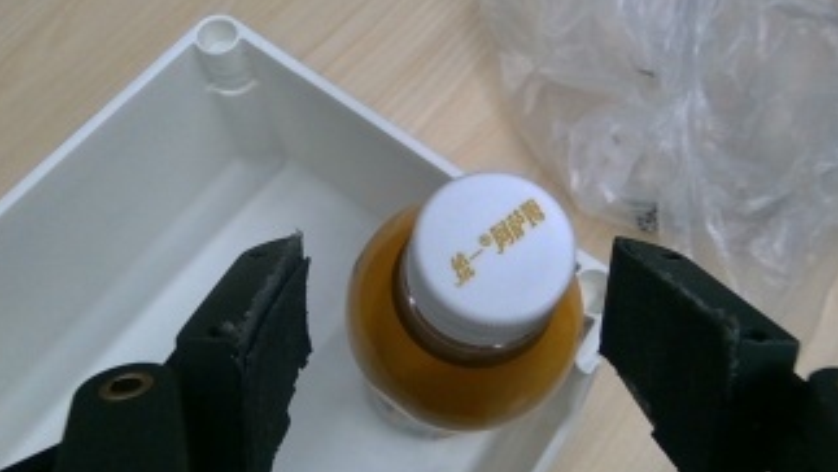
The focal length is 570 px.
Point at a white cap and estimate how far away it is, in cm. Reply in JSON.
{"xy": [489, 263], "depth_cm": 9.8}
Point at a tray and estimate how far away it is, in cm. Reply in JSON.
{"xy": [234, 156], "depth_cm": 28.2}
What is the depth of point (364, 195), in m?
0.264
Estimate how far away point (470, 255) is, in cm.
9.9
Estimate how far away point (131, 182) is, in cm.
23.5
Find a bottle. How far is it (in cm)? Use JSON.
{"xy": [465, 302], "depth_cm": 9.6}
